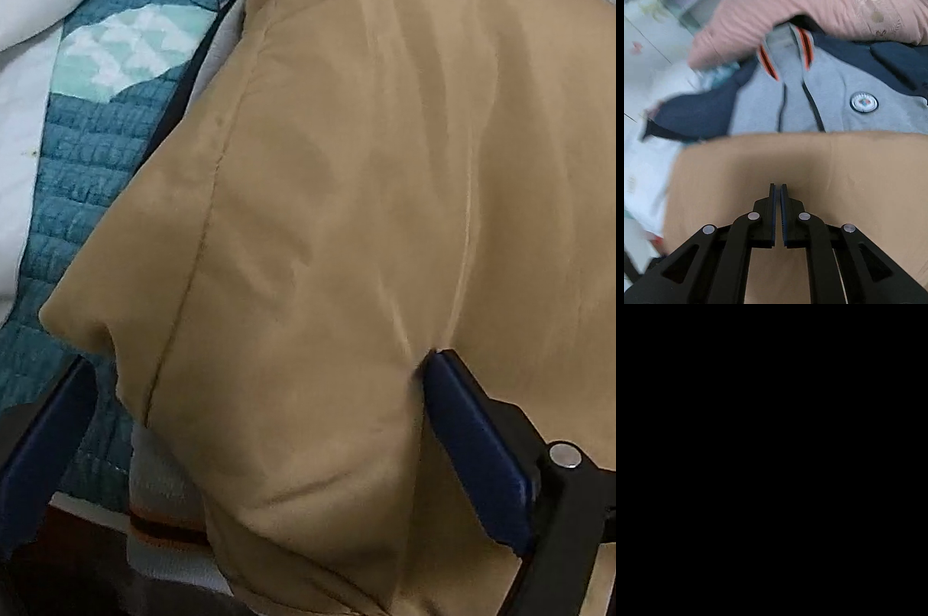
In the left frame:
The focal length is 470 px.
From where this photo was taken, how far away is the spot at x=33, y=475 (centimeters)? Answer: 7.4 cm.
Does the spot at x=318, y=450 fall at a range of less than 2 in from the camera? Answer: No.
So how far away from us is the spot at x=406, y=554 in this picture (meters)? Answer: 0.102 m.
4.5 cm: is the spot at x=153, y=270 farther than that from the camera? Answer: Yes.
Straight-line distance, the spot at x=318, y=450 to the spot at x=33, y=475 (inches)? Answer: 2.3 in.
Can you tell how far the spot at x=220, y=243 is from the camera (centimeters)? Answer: 9.7 cm.
